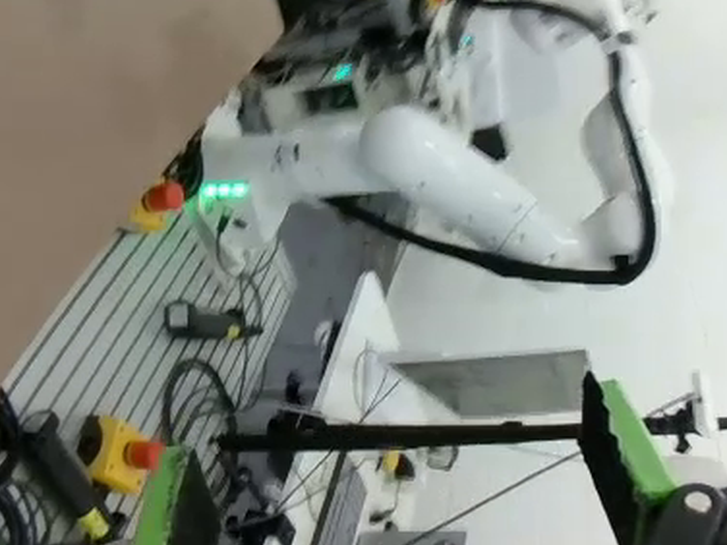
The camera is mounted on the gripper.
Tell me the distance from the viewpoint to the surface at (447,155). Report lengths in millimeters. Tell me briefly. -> The surface at (447,155) has a depth from the camera of 925 millimeters.
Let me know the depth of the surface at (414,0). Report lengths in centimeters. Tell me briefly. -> Measured from the camera, the surface at (414,0) is 275.3 centimeters away.
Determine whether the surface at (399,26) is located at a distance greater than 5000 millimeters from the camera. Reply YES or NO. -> NO
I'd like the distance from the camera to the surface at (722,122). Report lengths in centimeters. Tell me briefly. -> The surface at (722,122) has a depth from the camera of 397.5 centimeters.
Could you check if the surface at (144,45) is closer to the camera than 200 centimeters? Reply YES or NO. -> YES
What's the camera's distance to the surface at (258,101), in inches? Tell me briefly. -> In camera coordinates, the surface at (258,101) has a depth of 126.4 inches.
